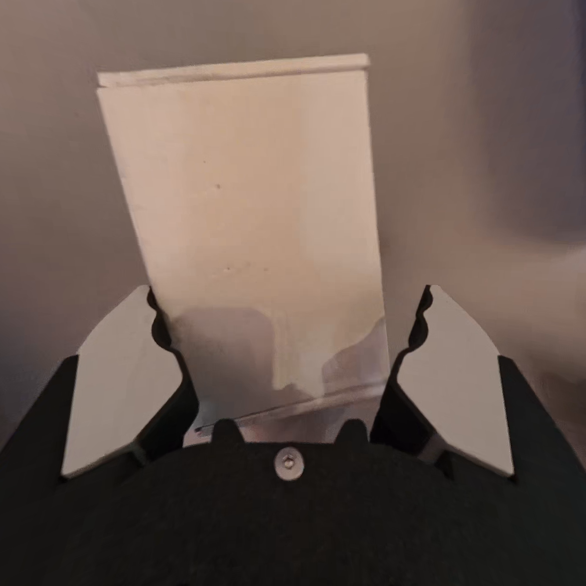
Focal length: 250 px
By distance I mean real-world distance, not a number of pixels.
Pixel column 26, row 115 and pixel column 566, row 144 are 13.5 in apart.
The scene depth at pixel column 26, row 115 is 5.1 in.
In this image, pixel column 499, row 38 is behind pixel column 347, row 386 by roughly 1.3 in.
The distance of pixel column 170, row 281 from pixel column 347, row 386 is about 3.8 in.
